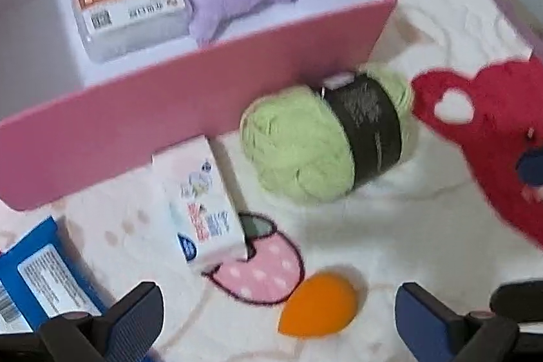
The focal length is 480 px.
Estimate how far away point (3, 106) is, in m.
0.33
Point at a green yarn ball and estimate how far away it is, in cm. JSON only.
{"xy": [322, 149], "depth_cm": 29.2}
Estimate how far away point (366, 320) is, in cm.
30.8
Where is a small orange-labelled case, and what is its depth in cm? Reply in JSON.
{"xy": [129, 17], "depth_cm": 34.4}
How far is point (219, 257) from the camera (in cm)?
30.7
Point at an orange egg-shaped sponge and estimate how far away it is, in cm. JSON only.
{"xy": [319, 313], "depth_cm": 28.3}
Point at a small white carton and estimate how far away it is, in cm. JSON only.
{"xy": [203, 210], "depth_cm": 31.0}
